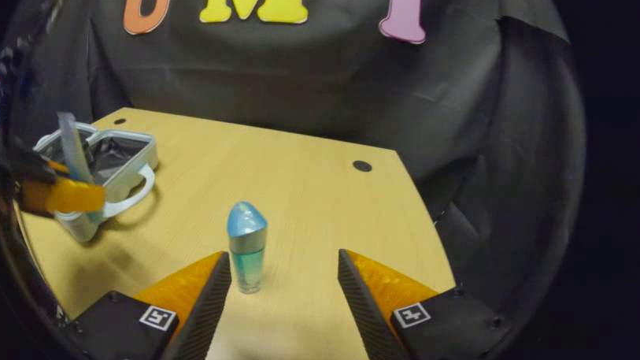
Is there a blue cap in view?
yes

